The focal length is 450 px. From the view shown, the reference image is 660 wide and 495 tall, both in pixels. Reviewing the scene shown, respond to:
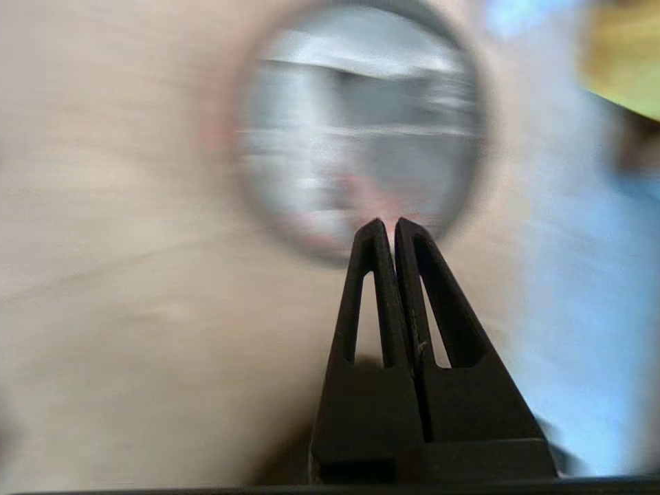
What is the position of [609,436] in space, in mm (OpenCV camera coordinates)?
(684, 464, 1042)

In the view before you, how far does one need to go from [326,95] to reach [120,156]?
32.4 centimetres

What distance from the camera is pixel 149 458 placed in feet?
2.253

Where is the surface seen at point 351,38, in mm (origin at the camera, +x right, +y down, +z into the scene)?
(20, -191, 409)

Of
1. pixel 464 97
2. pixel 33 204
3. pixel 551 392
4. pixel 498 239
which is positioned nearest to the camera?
pixel 464 97

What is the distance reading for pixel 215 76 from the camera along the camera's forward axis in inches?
24.38

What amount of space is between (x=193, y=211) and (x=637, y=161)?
81.1 centimetres

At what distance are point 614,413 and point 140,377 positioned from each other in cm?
105.5

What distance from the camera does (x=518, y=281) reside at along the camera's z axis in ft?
2.835

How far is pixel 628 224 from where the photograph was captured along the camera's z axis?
3.065 ft

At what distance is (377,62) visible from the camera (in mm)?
420

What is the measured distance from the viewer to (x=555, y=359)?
0.935 metres

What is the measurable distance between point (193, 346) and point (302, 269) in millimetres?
199

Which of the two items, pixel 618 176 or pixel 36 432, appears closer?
pixel 36 432

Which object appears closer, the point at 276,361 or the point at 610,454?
the point at 276,361

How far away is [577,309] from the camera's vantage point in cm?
92.8

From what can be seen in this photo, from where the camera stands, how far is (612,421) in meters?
1.035

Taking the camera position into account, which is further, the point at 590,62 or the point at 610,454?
the point at 610,454

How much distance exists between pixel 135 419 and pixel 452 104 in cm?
61.8

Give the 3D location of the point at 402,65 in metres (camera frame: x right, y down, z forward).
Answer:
(0.070, -0.175, 0.426)

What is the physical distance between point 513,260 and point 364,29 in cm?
59.3

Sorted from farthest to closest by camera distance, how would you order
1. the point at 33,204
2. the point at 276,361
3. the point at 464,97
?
1. the point at 276,361
2. the point at 33,204
3. the point at 464,97

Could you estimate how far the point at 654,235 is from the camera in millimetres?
966
